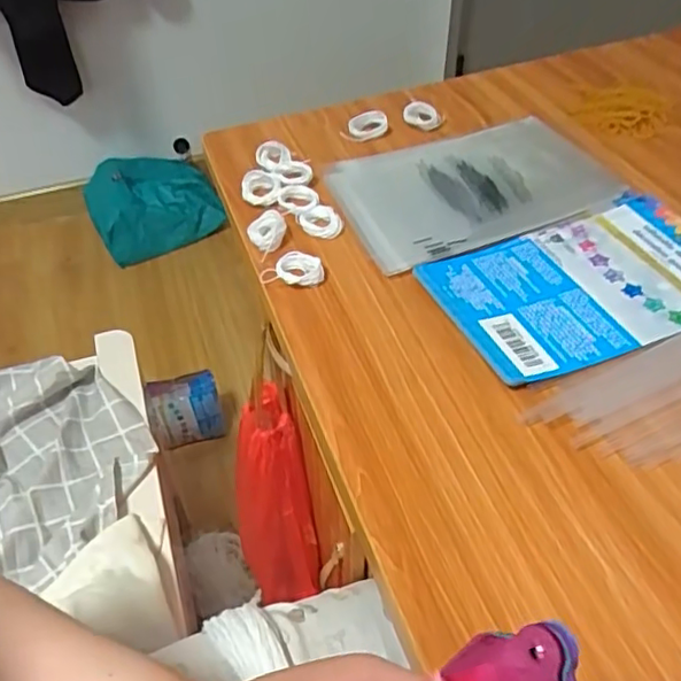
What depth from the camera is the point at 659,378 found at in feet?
1.300

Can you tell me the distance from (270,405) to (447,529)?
405 mm

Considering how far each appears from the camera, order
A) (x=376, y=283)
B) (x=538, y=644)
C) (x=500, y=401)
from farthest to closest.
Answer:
(x=376, y=283), (x=500, y=401), (x=538, y=644)

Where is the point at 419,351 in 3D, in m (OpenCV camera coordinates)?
(0.048, 0.007, 0.422)

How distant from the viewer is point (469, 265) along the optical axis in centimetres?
47.0

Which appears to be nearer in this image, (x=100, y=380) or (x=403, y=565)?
(x=403, y=565)

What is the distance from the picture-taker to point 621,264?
475mm

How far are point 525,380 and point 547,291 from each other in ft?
0.272

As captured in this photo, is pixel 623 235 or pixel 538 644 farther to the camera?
pixel 623 235

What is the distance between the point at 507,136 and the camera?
582 mm

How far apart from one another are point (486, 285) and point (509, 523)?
0.173m

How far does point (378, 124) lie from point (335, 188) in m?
0.101

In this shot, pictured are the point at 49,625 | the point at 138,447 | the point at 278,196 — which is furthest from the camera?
the point at 138,447

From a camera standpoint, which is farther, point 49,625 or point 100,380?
point 100,380

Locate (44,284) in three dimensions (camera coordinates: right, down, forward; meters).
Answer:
(-0.767, -0.146, 1.667)

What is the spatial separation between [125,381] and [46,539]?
283 mm

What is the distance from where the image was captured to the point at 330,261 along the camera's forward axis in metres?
0.486

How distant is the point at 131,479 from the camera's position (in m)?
0.731

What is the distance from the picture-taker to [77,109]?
1650 mm

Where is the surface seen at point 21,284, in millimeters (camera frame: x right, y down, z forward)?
(-824, -145, 1658)

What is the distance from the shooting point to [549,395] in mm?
390

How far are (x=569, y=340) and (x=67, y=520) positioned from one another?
559 millimetres

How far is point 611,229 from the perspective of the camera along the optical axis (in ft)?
1.633
